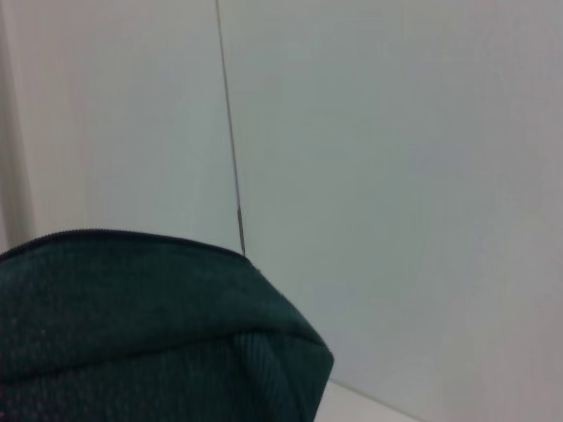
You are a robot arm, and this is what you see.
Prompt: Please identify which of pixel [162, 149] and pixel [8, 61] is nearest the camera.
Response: Pixel [162, 149]

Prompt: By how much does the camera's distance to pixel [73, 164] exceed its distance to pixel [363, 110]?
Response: 498 millimetres

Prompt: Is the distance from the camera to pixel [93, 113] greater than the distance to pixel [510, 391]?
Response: Yes

